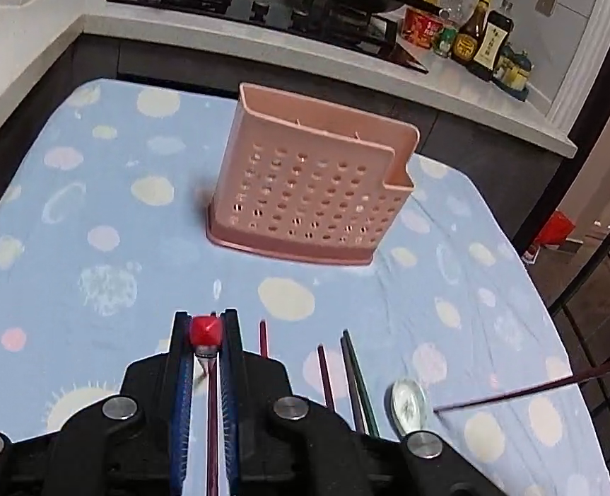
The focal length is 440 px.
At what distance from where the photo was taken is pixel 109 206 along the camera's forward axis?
1.284ft

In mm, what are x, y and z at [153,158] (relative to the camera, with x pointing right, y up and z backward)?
(-172, 102, -470)

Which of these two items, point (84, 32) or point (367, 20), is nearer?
point (84, 32)

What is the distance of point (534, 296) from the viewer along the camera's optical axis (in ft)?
1.838

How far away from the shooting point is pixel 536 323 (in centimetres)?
51.9

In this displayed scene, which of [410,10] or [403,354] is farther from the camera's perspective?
[410,10]

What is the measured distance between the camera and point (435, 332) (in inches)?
17.20

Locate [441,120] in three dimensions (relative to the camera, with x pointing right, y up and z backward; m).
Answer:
(0.332, 0.287, -0.963)

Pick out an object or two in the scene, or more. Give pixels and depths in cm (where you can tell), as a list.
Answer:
- pink perforated utensil holder (311, 182): 37.8 cm
- blue spotted cloth (62, 246): 33.6 cm
- red end cap (206, 330)

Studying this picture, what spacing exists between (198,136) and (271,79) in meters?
0.354

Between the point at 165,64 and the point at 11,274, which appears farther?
the point at 165,64

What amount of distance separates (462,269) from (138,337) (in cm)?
40.2

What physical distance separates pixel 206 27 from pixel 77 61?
0.264 meters

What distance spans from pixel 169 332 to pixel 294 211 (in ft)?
0.513

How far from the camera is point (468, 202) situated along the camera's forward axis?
68.6cm

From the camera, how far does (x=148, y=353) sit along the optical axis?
306mm

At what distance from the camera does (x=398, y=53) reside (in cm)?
100.1

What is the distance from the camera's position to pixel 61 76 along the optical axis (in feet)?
2.055
